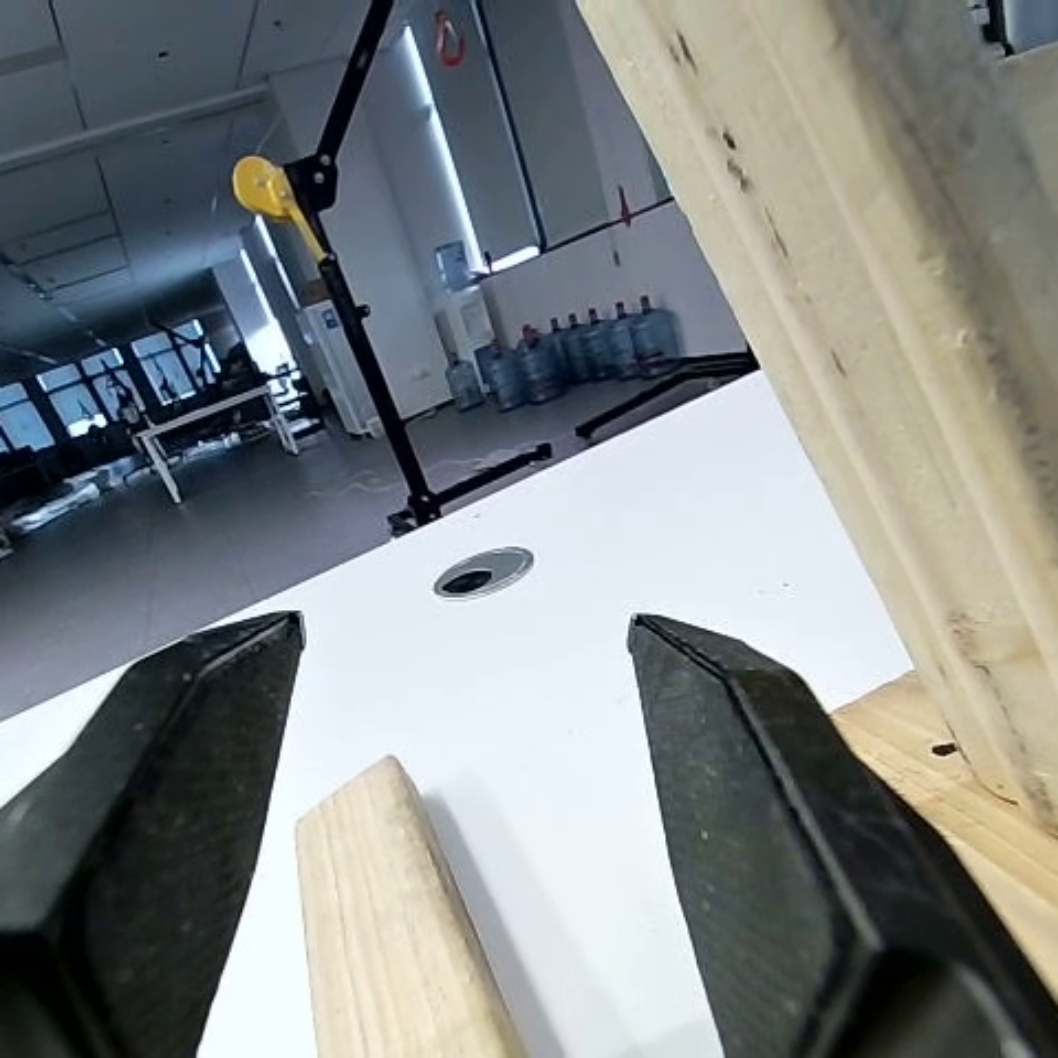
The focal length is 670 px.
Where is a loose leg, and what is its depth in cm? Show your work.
Position in the image: (404, 902)
Opposite edges: (310, 966), (463, 904)
Size in pixels = √((463 - 310)² + (966 - 904)²) = 165 px
True size ≈ 3.7 cm
Distance from the camera = focal length × true size / size in pixels = 670 × 3.7 / 165 = 15.0 cm
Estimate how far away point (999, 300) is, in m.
0.075
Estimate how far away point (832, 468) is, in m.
0.106
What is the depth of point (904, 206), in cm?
7.2
